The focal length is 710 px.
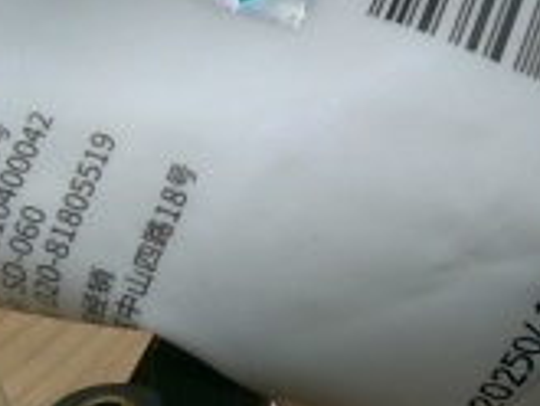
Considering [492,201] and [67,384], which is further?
[67,384]

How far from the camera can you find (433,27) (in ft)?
0.214

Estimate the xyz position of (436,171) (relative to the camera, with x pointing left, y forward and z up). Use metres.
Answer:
(-0.015, 0.063, 0.003)

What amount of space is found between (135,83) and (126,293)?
19 mm

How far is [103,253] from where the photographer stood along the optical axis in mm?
67

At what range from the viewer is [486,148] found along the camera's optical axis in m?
0.063

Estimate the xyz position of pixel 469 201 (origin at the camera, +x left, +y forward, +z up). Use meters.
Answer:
(-0.018, 0.063, 0.000)

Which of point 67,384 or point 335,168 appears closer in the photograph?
point 335,168

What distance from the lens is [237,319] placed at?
2.64 inches

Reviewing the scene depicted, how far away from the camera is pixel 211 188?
0.213 ft

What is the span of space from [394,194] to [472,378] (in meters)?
0.021

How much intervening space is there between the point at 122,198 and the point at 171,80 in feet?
0.038

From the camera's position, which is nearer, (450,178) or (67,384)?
(450,178)

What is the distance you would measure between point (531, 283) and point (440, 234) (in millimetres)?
10

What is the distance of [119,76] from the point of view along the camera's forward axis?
0.068 m

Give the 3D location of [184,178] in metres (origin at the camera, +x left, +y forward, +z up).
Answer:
(0.008, 0.065, 0.002)

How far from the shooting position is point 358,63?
0.065 metres

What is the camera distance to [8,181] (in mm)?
67

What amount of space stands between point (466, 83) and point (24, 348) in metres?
0.176

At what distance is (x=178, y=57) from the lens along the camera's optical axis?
0.068m
